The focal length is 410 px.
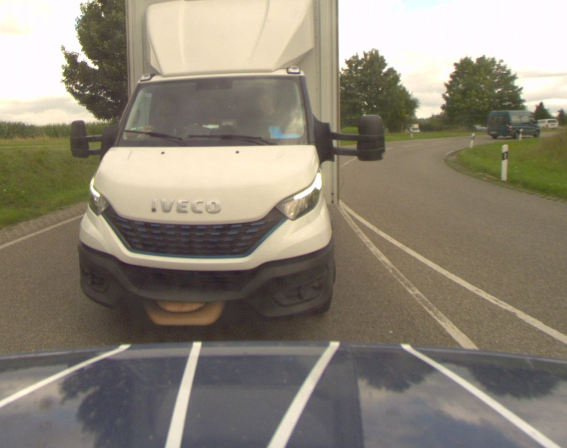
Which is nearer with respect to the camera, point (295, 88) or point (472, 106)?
point (295, 88)

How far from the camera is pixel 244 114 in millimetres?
4581

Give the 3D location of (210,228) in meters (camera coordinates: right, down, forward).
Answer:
(-0.50, 0.03, 2.66)

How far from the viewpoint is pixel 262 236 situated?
8.99 ft

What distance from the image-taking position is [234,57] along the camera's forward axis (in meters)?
3.86

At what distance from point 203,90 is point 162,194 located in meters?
1.40

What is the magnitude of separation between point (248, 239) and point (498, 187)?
12.5 metres

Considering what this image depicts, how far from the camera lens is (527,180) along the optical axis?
1361 centimetres

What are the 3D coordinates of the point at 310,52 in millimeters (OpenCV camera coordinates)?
(280, -1888, 4441)

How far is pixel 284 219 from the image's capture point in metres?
2.82

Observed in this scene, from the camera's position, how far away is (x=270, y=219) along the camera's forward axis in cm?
278

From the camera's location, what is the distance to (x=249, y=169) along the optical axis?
3.18m

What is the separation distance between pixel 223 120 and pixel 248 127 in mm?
298

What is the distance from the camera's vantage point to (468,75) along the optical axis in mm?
60605

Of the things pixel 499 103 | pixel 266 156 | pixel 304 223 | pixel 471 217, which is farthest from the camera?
pixel 499 103

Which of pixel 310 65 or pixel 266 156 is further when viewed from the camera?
pixel 310 65

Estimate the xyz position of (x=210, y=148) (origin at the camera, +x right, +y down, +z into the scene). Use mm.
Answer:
(-539, -521, 2830)

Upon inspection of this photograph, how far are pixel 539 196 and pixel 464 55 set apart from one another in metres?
59.3

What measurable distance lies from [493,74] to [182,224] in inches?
2769

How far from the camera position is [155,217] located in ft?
8.79

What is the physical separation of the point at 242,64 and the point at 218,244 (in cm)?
207

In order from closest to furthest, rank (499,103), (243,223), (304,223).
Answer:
(243,223) → (304,223) → (499,103)

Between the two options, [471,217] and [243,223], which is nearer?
[243,223]
